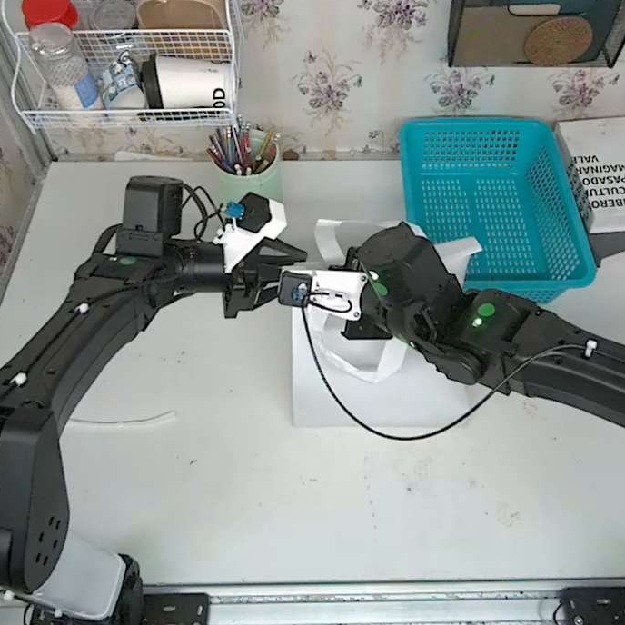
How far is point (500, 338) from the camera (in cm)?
56.3
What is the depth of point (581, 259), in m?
0.967
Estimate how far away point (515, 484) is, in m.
0.854
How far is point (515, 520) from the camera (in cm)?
82.7
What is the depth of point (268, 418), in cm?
91.4
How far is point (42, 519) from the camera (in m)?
0.449
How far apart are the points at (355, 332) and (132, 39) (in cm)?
54.2
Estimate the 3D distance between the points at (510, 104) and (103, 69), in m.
0.697
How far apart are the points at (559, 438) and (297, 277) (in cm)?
46.2
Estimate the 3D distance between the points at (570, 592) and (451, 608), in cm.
13.9
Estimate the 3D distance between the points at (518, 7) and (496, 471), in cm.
64.3
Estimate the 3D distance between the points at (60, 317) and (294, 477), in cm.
43.3
